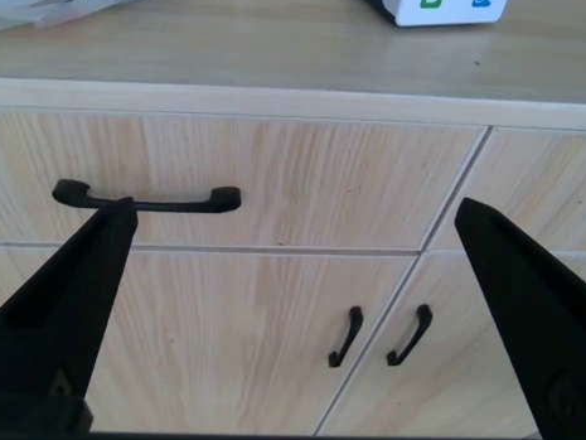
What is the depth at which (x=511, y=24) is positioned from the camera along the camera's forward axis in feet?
1.064

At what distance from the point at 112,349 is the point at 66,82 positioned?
33.4 cm

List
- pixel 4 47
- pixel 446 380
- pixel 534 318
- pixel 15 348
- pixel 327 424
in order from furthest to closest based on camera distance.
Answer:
pixel 327 424 > pixel 446 380 > pixel 4 47 > pixel 534 318 > pixel 15 348

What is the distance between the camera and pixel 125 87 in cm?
23.8

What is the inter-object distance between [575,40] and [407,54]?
0.138 meters

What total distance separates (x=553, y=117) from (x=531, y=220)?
0.103 meters

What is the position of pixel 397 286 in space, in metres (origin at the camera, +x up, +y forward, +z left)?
(-0.064, 0.402, -0.099)

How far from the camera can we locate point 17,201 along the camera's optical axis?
298mm

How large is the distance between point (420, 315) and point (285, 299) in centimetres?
14.1

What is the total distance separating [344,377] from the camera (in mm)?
536

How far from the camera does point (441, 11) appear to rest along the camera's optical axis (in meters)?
0.292

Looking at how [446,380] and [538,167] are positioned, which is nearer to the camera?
[538,167]

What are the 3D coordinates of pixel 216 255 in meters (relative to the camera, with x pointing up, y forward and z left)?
(-0.030, 0.350, 0.066)

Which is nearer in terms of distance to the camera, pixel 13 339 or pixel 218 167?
pixel 13 339

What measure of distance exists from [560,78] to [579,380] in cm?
26.8

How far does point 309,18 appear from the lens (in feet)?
0.988

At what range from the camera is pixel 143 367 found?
19.60 inches

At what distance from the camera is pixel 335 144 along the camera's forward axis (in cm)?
28.9

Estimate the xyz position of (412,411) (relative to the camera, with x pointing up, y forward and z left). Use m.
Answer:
(-0.294, 0.641, -0.182)

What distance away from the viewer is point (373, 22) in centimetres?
30.7

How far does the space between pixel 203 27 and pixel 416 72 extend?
145 mm

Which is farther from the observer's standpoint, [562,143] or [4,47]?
[562,143]

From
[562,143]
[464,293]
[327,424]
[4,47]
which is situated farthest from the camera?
[327,424]
